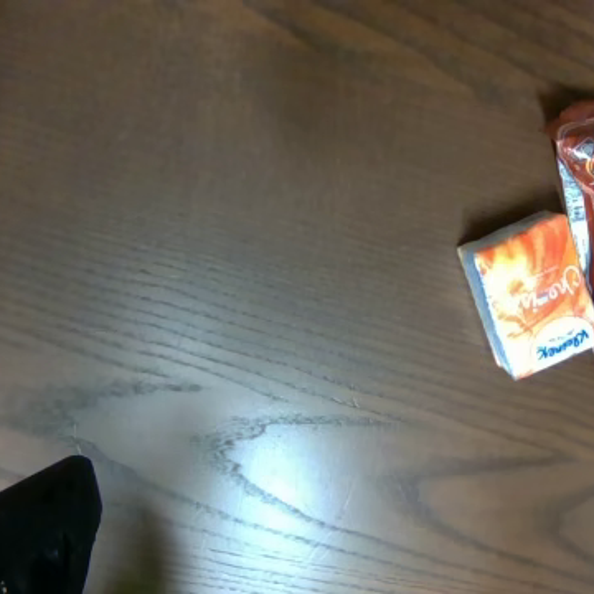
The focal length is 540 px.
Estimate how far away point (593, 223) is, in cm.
26.2
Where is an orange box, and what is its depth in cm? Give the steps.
Location: (525, 274)
Opposite edges: (508, 226), (557, 362)
Span in the image = sqrt((557 - 508)^2 + (362 - 226)^2) = 145 px
True span: about 7.4 cm
Depth = focal length * true span / span in the image = 540 * 7.4 / 145 = 27.6 cm
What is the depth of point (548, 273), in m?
0.261
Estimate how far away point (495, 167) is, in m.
0.278
